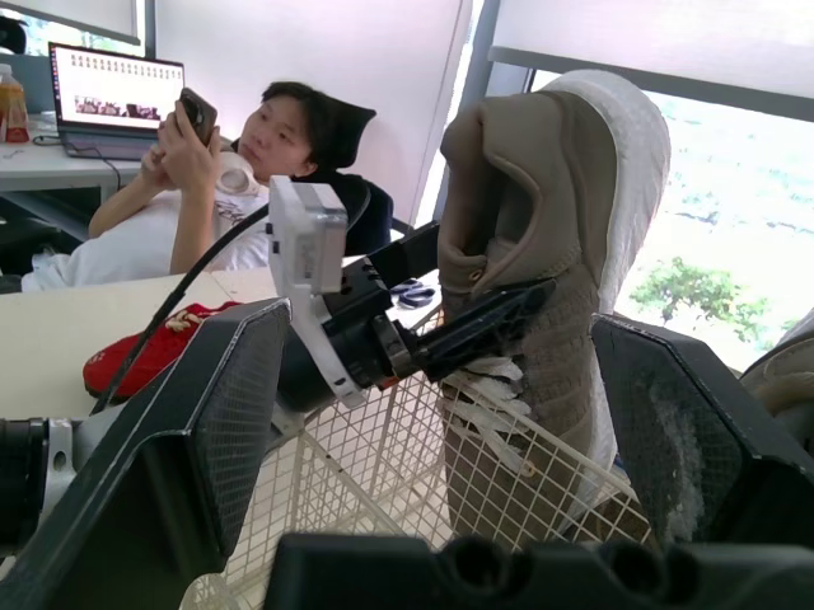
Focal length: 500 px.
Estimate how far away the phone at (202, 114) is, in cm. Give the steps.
Physical span ≈ 8.3 cm
Edge pixels: (189, 88), (212, 133)
Span in pixels = √((212 - 189)² + (133 - 88)²) = 51 px
Depth = focal length · physical span / span in pixels = 500 · 8.3 / 51 = 81.4 cm
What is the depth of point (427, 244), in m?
0.260
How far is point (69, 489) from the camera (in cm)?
5.6
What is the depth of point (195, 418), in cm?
6.2
